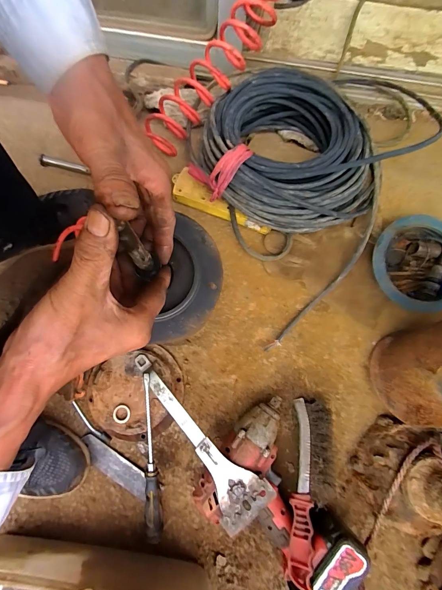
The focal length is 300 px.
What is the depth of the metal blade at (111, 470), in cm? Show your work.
Opposite edges: (82, 439), (145, 486)
True span ≈ 12.4 cm
Span in pixels = √((145 − 82)² + (486 − 439)²) = 79 px
Depth = focal length × true span / span in pixels = 300 × 12.4 / 79 = 47.1 cm
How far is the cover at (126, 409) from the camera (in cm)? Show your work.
Opposite edges: (170, 352), (100, 430)
True span ≈ 16.3 cm
Span in pixels = √((170 − 100)² + (430 − 352)²) = 105 px
Depth = focal length × true span / span in pixels = 300 × 16.3 / 105 = 46.6 cm
